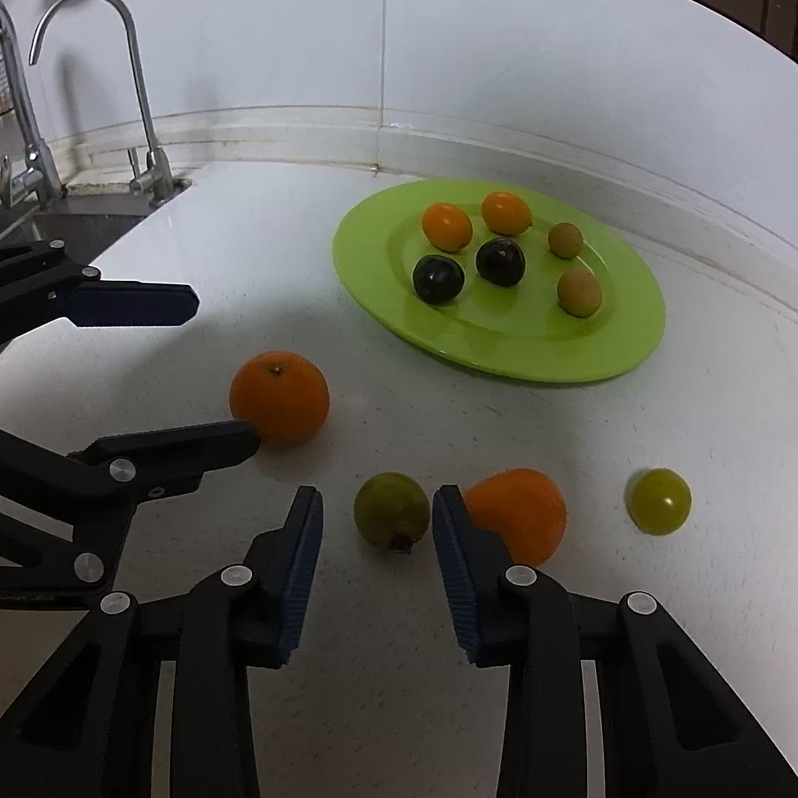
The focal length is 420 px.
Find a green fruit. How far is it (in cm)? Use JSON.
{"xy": [391, 510], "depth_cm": 13.5}
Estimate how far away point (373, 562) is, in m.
0.14
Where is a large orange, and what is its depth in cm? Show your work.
Location: (279, 392)
Edge pixels: (243, 365), (319, 428)
Size in the image = sqrt((319 - 243)**2 + (428 - 365)**2) = 99 px
Real size ~ 4.0 cm
Distance from the camera = focal length * real size / size in the image = 420 * 4.0 / 99 = 17.0 cm
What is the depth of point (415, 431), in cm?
18.3
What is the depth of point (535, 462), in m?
0.17
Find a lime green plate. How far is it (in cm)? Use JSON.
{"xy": [504, 331], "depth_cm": 21.6}
